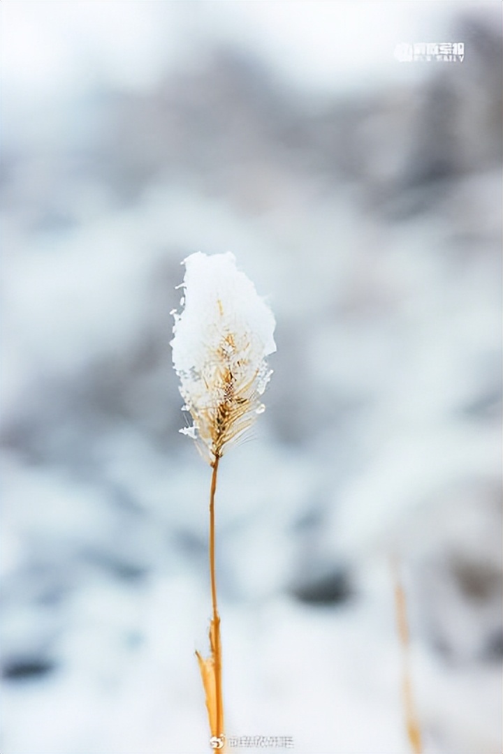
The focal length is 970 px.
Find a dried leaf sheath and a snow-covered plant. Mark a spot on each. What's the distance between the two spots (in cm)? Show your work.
Dried leaf sheath: pixel (210, 680), depth ≈ 25.3 cm
Snow-covered plant: pixel (220, 392), depth ≈ 25.0 cm
Gap in the image plane ≈ 7.6 cm
Depth gap = 25.3 − 25.0 = 0.3 cm
Distance = √(gap in the image plane² + depth gap²) = √(7.6² + 0.3²) = 7.6 cm
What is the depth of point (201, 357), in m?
0.250
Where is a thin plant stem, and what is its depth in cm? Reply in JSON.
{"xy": [214, 600], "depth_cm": 25.5}
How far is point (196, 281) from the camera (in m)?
0.255
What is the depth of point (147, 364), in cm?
25.9
